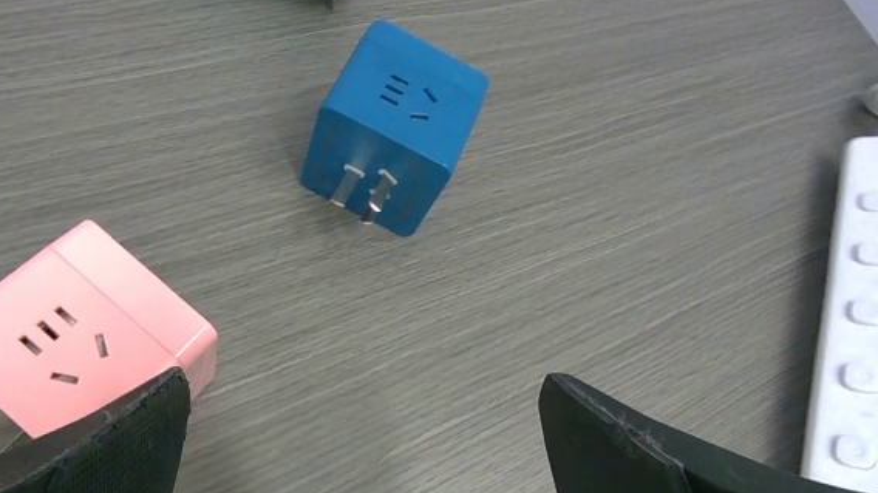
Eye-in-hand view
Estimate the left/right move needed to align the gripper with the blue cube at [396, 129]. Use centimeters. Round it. 1 cm to the right
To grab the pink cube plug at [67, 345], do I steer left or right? left
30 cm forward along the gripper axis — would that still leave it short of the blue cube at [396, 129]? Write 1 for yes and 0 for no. 0
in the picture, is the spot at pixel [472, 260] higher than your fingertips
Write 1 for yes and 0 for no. 1
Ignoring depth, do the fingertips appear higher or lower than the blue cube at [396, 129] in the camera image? lower
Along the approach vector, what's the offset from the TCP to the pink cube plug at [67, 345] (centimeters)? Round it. approx. 3 cm
